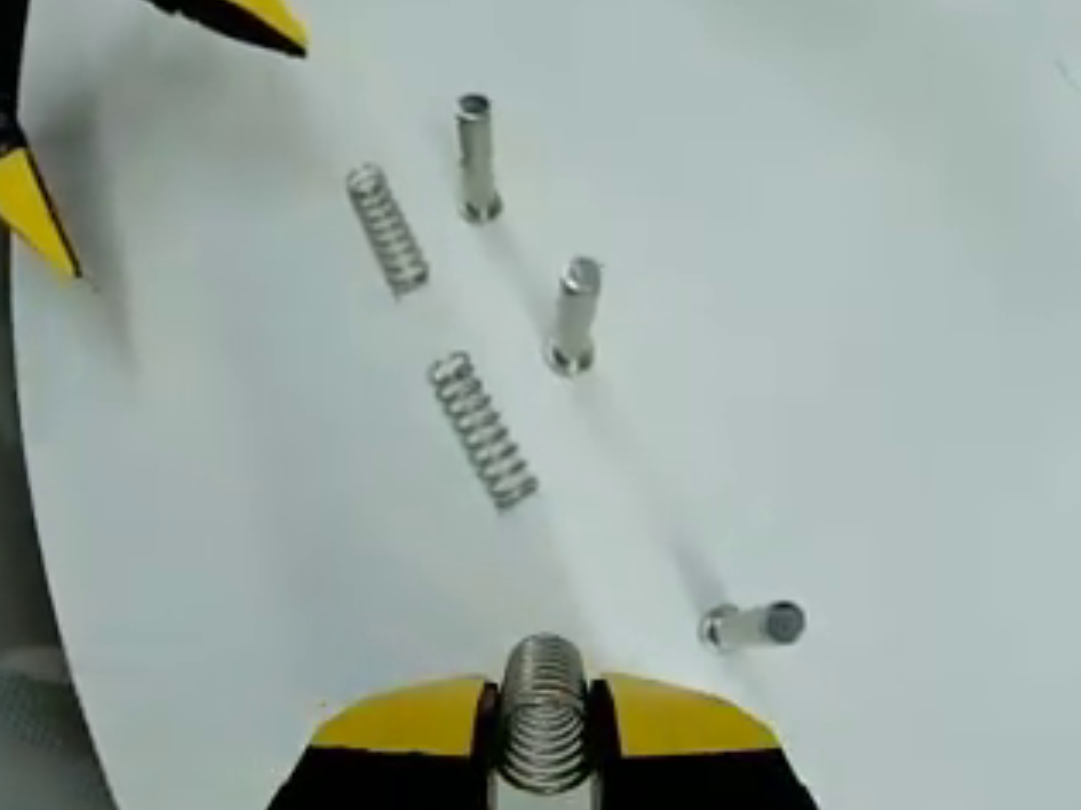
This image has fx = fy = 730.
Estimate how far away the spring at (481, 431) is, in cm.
24.0
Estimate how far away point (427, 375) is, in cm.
24.4
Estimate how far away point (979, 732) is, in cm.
19.1
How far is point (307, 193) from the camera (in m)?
0.276
